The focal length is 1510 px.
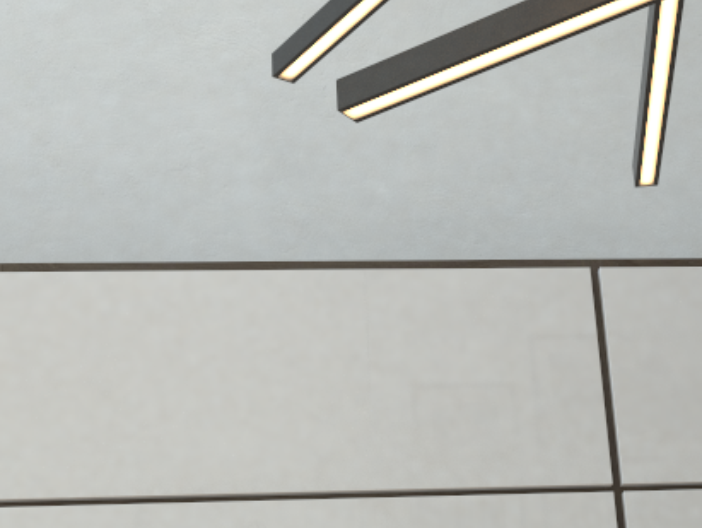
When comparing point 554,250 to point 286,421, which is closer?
point 286,421

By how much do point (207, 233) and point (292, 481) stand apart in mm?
706

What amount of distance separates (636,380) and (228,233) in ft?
2.87

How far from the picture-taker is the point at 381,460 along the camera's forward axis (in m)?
2.39

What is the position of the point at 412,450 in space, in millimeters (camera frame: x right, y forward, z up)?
(98, 2398, -296)

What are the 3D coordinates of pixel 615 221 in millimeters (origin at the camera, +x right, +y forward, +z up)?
(524, 2978, 85)

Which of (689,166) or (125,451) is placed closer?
(125,451)

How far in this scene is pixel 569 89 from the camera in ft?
10.2

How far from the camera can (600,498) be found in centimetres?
238

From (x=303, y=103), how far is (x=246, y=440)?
893 mm

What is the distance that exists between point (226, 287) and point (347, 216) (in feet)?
1.68

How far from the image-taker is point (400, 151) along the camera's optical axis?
3.02 metres

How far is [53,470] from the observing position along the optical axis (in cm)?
235

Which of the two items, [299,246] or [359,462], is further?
[299,246]

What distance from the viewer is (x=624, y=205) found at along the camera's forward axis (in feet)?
9.82

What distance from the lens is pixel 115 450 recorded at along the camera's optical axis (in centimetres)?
237

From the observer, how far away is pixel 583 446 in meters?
2.41

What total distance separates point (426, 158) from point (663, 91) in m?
1.63

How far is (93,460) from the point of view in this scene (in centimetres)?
237

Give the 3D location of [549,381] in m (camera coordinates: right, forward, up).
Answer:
(0.32, 2.46, -0.19)

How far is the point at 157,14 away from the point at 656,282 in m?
1.20
